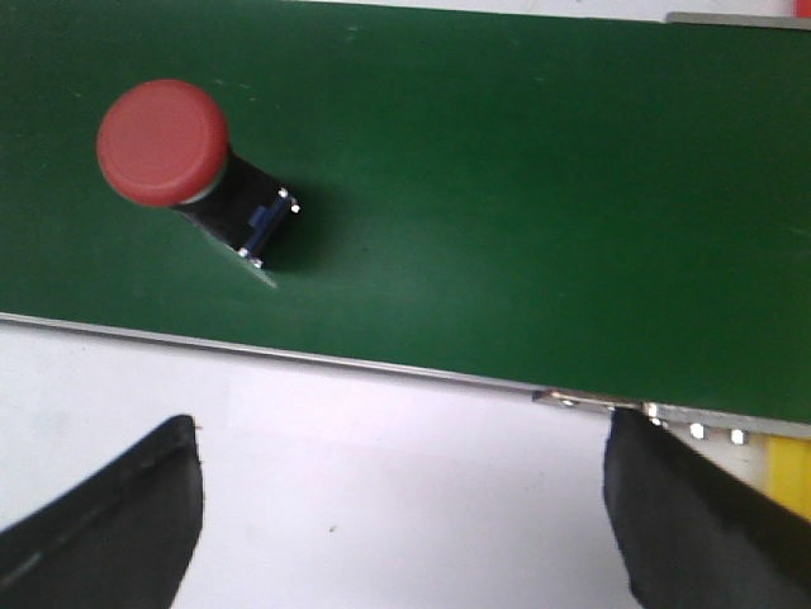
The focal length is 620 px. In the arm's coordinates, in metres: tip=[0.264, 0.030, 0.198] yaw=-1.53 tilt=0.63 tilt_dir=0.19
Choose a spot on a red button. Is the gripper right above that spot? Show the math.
Red button: at (161, 145)
Where the gripper would land: (458, 457)
Error right in the image: about -0.071 m
Error up in the image: about 0.084 m
Image right, in the arm's axes = (cos(yaw), sin(yaw)) = (cos(-1.53), sin(-1.53)) = (0.041, -0.999)
Image up, in the arm's axes = (-sin(yaw), cos(yaw)) = (0.999, 0.041)
Move = error right * image right + error up * image up = -0.071 * (0.041, -0.999) + 0.084 * (0.999, 0.041) = (0.081, 0.074) m
Target = tip + move = (0.264, 0.030) + (0.081, 0.074) = (0.345, 0.104) m
Length of the move = sqrt(0.081^2 + 0.074^2) = 0.110 m
Lined up (within 0.02 m)? 0.110 >= 0.02, so no
